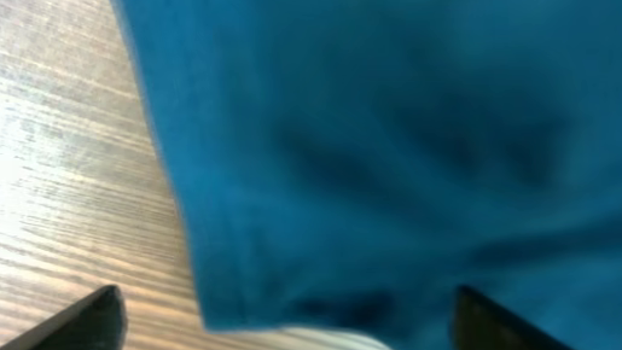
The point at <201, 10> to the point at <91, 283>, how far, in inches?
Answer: Around 4.7 in.
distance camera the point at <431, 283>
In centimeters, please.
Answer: Its depth is about 20.6 cm.
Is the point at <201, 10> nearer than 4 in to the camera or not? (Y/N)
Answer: N
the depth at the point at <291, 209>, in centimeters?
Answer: About 16.7 cm from the camera.
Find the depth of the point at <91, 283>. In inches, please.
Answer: I'd say 6.3 in.
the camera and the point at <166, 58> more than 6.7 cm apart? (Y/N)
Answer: Y
